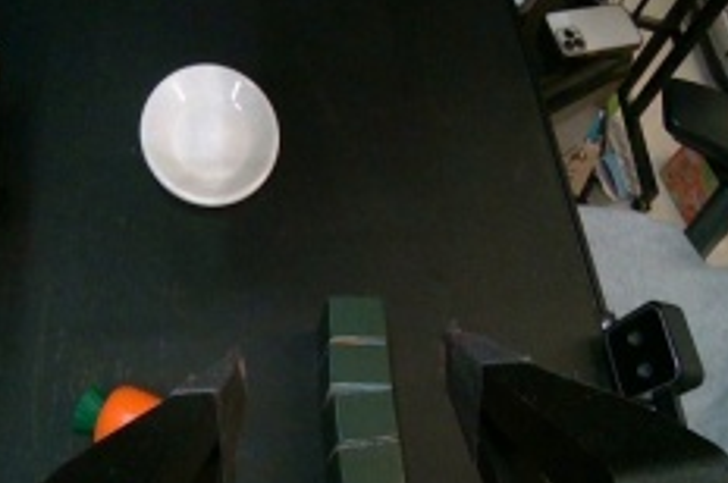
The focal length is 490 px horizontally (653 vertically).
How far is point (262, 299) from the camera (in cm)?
32.8
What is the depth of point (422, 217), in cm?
37.7
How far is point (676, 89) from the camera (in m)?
0.62
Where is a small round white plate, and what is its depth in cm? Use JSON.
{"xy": [208, 133], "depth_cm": 36.1}
